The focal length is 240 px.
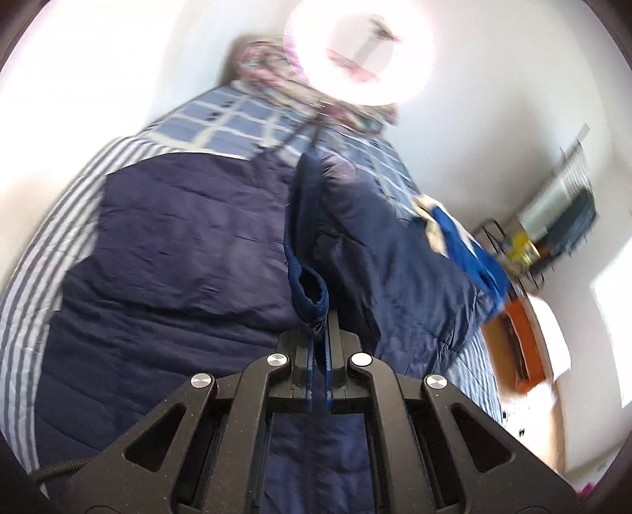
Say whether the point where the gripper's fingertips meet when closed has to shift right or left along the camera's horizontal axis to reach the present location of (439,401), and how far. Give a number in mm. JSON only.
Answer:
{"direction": "right", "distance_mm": 35}

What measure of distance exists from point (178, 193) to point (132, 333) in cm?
22.1

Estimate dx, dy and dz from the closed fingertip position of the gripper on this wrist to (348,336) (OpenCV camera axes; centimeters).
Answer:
(1.2, 0.0, -3.8)

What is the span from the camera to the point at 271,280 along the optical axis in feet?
1.063

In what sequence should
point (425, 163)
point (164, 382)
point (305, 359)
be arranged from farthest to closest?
point (425, 163) > point (164, 382) > point (305, 359)

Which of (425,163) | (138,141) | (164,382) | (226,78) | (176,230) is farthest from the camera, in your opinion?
(425,163)

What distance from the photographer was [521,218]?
147.6cm

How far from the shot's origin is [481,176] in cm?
163.0

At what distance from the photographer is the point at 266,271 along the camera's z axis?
12.98 inches

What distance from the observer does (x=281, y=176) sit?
45.9 cm

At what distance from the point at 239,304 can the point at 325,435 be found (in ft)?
0.615

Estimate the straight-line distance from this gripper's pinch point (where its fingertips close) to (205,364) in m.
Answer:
0.162

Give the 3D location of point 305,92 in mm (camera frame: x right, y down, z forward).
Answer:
(-57, -663, 870)

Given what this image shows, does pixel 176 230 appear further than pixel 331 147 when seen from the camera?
No

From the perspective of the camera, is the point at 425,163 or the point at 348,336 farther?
the point at 425,163

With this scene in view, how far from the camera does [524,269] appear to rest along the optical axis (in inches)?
71.24

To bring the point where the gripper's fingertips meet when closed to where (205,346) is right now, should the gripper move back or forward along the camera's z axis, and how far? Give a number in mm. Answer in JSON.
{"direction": "forward", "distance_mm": 93}

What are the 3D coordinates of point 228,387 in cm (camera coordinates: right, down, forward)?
(-2.9, 4.4, 6.5)

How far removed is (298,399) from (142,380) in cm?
20.5

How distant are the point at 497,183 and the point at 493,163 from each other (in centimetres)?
22.4

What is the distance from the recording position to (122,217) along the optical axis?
0.790 ft

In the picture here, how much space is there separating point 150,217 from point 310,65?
39.2 centimetres

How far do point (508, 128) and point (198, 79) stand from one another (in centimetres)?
203.6

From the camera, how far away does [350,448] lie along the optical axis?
0.208 m

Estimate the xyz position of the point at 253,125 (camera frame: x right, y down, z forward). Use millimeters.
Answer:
(-204, -389, 671)

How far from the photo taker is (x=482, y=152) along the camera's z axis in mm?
1473

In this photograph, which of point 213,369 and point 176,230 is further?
point 176,230
